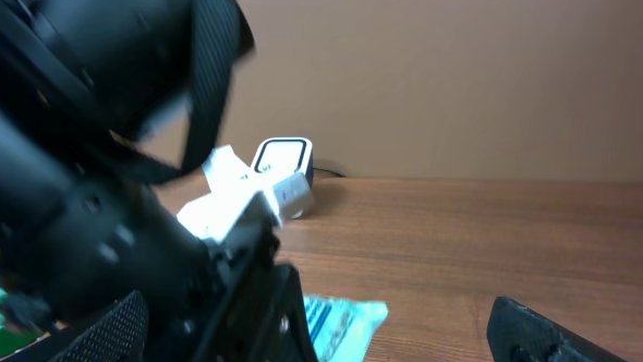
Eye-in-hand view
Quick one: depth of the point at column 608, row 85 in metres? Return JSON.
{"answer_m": 0.512}
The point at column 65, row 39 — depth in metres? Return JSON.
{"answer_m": 0.097}
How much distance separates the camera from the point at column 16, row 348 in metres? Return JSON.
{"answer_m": 0.251}
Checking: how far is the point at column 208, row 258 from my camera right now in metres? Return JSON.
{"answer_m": 0.140}
